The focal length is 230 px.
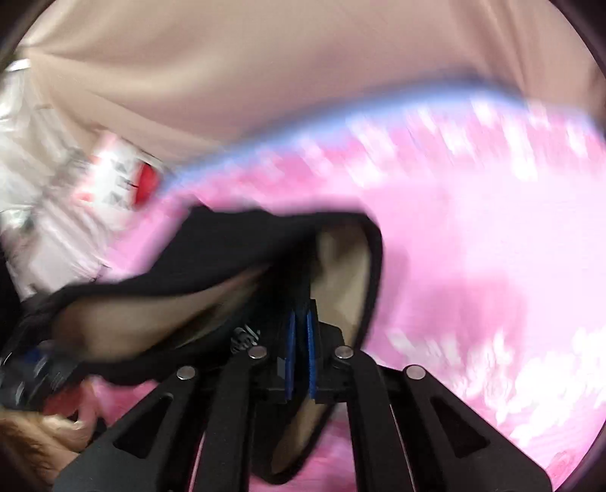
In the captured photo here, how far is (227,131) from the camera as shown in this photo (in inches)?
18.58

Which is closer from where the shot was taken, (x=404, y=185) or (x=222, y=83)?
(x=404, y=185)

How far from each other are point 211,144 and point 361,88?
0.410 meters

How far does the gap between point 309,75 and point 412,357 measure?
0.364 metres

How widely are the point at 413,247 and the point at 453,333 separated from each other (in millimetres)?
76

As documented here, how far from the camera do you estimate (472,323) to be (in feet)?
0.371

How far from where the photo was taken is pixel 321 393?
0.065 meters

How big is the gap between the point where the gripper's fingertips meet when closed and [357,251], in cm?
4.9

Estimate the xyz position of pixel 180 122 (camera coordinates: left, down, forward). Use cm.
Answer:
(28.4, -29.9, 45.0)

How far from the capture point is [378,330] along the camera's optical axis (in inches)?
5.73

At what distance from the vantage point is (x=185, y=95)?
33.8cm

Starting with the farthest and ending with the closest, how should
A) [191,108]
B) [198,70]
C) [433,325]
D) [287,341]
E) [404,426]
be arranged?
[191,108]
[198,70]
[433,325]
[287,341]
[404,426]

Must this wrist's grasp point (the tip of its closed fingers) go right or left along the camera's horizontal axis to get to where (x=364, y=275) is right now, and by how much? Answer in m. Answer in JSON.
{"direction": "right", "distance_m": 0.040}

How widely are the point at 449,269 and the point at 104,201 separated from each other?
1.011 metres

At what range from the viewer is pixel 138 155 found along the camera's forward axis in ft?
2.252

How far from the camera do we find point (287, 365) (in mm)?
74

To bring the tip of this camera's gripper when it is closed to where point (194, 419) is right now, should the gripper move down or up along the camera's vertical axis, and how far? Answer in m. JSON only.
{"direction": "down", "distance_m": 0.017}

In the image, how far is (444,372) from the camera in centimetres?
10.6

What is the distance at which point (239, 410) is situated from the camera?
0.050m

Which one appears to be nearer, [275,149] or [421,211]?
[421,211]

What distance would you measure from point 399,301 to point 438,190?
117 millimetres

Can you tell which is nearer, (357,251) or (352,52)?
(357,251)

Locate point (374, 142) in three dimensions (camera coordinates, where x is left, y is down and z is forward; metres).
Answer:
(-0.101, -0.140, 0.279)

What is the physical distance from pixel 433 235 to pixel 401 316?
0.072 meters

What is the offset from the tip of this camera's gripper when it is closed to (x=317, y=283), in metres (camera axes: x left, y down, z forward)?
(-0.010, -0.014, 0.009)

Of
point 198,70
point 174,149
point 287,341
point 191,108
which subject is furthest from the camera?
point 174,149

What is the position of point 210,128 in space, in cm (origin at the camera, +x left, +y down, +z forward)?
(20.3, -27.4, 46.1)
